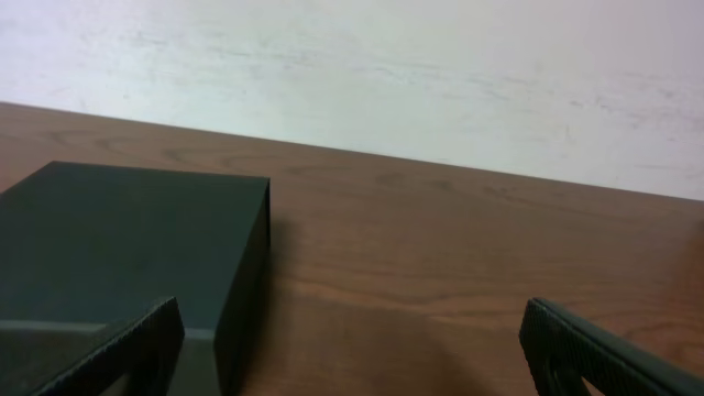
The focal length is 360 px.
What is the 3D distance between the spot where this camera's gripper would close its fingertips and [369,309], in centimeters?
23.7

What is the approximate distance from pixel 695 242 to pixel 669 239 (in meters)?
0.03

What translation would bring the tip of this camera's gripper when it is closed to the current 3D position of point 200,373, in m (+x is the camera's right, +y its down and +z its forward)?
(-0.084, 0.065, 0.106)

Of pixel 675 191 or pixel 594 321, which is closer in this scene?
pixel 594 321

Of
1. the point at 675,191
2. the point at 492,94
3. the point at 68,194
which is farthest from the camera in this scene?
the point at 675,191

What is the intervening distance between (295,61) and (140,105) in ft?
0.97

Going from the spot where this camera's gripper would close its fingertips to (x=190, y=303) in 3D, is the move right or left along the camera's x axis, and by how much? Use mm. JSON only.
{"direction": "left", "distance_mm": 91}

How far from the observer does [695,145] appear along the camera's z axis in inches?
21.69

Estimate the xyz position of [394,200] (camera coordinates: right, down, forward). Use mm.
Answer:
(63, 6, 491)

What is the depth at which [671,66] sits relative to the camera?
504 mm

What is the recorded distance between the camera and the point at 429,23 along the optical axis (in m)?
0.51

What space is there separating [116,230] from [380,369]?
221 millimetres

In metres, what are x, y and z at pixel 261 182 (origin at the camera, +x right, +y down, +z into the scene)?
(-0.082, -0.014, 0.335)

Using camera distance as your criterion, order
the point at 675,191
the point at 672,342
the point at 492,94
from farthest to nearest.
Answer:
the point at 675,191
the point at 492,94
the point at 672,342

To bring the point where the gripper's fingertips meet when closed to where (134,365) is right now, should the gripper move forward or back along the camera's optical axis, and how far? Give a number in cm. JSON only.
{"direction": "back", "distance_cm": 2.0}

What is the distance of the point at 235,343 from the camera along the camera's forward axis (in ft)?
0.80

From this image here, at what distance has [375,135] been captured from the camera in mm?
602

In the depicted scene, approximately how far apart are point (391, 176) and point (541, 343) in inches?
18.60

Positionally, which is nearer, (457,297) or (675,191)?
(457,297)

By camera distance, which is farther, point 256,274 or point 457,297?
point 457,297

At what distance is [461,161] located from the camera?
60.7 centimetres

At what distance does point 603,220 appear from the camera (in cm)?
50.4

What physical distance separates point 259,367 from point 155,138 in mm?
468

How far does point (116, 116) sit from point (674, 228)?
3.000 ft

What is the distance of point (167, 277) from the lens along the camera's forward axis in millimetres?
221

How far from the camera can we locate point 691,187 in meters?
0.58

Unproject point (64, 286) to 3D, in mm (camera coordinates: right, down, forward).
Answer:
(-166, 53, 207)
